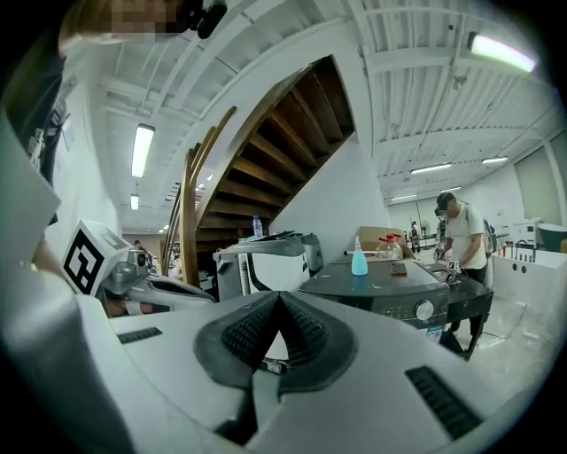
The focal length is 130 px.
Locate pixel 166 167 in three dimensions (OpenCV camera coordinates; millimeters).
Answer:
(-2153, -1070, 1901)

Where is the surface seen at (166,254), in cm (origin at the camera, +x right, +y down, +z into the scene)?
(-238.0, 60.6, 220.1)

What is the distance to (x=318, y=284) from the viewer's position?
589 mm

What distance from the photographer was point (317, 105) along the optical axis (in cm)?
112.7

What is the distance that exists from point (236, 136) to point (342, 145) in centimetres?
159.8

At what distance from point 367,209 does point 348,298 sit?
166.0 centimetres

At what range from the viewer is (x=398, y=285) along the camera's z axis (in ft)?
1.27

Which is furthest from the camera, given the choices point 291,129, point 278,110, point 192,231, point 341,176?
point 341,176

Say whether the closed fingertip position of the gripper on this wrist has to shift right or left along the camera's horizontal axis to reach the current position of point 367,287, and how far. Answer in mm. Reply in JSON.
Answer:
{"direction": "right", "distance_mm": 342}

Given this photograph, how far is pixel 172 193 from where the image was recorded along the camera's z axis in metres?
2.77

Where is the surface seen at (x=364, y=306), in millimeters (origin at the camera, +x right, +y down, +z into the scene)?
(289, 289, 384)

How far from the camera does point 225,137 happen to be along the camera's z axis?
4.521 ft

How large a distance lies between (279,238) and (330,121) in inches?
60.37

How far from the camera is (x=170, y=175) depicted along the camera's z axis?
6.784 feet

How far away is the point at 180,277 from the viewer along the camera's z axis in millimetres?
1469

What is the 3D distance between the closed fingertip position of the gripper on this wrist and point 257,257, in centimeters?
75.8

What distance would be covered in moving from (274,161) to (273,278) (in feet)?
4.02

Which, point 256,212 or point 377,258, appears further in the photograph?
point 256,212

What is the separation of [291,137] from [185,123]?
1425 mm

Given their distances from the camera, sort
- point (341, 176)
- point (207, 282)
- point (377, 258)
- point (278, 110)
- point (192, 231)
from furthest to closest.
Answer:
1. point (341, 176)
2. point (207, 282)
3. point (192, 231)
4. point (278, 110)
5. point (377, 258)

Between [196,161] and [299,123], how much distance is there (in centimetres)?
128.4

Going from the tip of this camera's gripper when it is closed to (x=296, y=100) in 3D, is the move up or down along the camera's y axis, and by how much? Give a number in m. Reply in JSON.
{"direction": "up", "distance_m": 1.169}

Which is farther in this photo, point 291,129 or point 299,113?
point 291,129

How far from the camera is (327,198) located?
1.93 meters

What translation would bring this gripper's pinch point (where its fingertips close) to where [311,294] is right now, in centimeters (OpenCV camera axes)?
(12.4, 23.5, 39.6)

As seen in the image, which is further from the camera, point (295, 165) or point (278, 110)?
point (295, 165)

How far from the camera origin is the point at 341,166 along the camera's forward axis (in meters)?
1.82
